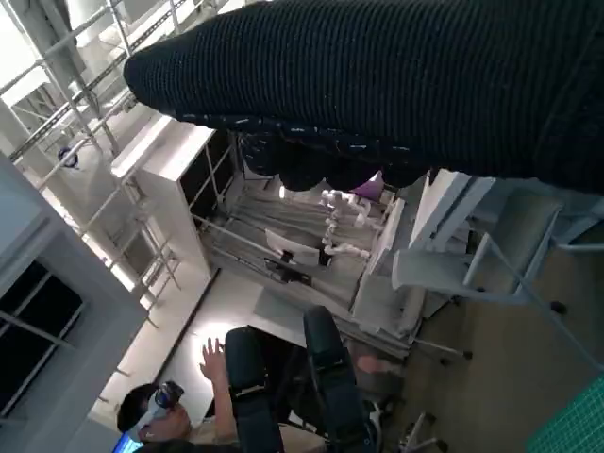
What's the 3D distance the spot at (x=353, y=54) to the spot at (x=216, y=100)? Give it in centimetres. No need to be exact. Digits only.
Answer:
3
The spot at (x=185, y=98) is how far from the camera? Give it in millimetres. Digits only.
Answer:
85
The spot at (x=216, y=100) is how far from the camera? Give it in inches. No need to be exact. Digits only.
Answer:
3
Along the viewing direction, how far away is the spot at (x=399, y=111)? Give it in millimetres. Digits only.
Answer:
70
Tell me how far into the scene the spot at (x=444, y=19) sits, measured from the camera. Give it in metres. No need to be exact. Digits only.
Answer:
0.06
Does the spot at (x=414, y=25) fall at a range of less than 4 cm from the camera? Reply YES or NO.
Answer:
NO
